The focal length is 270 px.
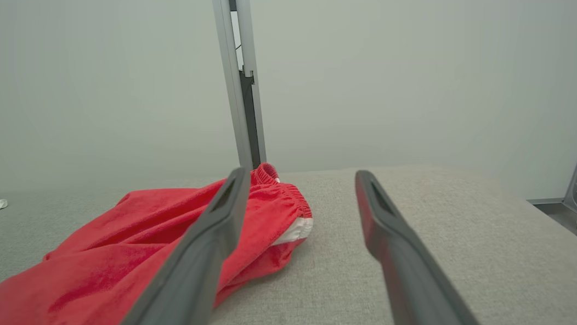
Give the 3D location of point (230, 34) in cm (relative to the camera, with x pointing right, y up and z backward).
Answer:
(-13.5, 30.2, -63.7)

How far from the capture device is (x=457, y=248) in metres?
0.26

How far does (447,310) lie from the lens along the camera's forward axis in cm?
5.6

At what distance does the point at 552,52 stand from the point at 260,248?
2.815 ft

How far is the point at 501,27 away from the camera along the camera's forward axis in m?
0.59

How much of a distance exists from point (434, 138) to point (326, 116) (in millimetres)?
307

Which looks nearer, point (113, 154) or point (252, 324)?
point (252, 324)

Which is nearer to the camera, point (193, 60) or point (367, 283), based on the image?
point (367, 283)

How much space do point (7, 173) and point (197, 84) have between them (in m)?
0.64

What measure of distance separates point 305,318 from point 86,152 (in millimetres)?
802

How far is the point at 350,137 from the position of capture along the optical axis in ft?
2.38

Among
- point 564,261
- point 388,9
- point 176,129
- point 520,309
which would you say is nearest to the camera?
point 520,309

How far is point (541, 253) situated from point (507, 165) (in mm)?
634

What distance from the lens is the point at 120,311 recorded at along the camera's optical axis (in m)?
0.19

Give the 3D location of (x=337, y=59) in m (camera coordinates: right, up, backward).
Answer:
(0.119, 0.252, -0.646)

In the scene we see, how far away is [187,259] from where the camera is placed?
7.0 cm

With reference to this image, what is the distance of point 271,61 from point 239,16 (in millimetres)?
120

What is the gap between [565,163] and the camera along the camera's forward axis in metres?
0.72

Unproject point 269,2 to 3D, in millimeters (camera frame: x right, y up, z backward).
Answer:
(-44, 362, -606)

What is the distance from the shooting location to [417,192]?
0.36m

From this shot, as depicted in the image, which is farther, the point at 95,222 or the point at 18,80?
the point at 18,80

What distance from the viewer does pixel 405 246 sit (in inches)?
2.82

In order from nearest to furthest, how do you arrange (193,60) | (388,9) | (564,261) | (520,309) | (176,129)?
(520,309) → (564,261) → (388,9) → (193,60) → (176,129)
